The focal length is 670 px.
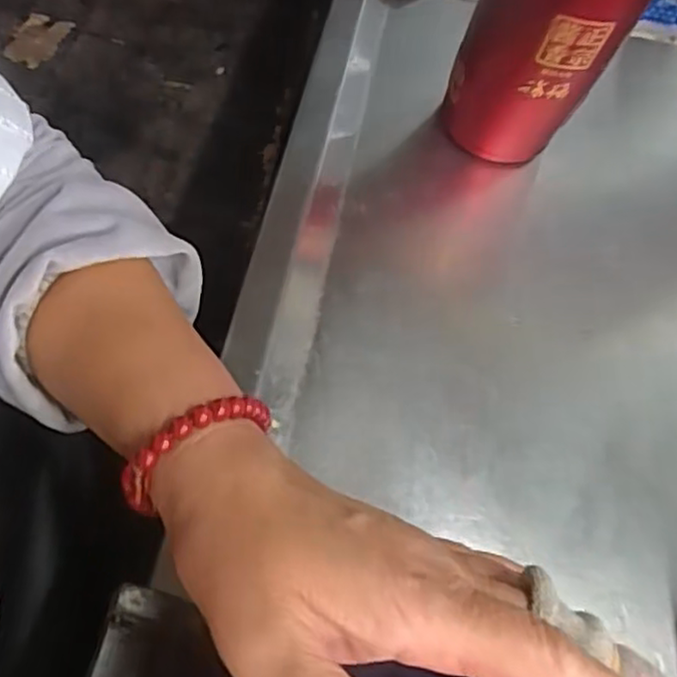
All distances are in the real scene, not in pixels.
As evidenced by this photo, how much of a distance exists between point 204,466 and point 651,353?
0.285m

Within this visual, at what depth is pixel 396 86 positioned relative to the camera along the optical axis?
464mm

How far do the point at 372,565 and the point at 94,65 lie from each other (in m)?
0.636

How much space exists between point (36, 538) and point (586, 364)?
305 millimetres

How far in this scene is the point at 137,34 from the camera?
692 mm

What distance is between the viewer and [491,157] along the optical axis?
0.441 meters

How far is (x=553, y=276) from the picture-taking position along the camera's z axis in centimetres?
42.6

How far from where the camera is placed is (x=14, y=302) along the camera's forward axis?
26.1cm

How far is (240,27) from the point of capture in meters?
0.726

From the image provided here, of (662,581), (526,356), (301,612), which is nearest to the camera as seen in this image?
(301,612)

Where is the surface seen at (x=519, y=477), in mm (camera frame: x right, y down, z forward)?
(86, 62, 361)

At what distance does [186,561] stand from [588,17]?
31.5 cm

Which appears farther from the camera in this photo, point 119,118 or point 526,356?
point 119,118

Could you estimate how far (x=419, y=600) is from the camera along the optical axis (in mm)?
206

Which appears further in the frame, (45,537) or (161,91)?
(161,91)

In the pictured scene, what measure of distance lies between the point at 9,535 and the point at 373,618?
7.71 inches

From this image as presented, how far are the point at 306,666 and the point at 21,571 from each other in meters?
0.208

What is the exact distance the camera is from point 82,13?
693mm

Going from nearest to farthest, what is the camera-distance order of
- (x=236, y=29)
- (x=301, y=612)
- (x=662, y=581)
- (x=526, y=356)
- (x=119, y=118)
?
(x=301, y=612), (x=662, y=581), (x=526, y=356), (x=119, y=118), (x=236, y=29)

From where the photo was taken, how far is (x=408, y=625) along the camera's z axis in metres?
0.203

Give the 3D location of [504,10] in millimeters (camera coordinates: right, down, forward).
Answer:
(97, -192, 370)

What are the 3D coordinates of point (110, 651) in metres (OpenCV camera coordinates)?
(-0.091, 0.117, 0.283)
